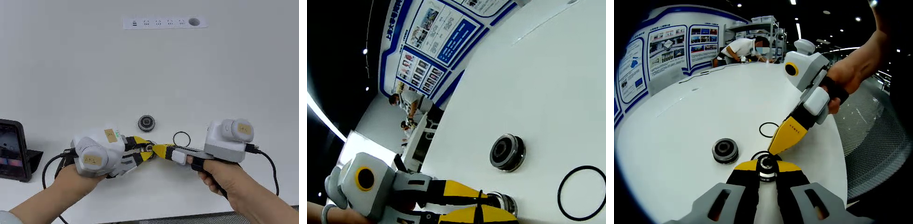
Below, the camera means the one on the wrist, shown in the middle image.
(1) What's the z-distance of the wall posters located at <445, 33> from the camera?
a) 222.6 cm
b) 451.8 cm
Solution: a
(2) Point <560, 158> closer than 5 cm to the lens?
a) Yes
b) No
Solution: b
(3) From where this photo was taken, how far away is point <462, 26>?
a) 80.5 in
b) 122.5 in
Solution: a
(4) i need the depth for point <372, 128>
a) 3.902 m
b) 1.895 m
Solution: a
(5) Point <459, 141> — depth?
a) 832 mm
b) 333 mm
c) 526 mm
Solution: b
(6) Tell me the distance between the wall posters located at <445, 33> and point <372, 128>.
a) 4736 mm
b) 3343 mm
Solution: b
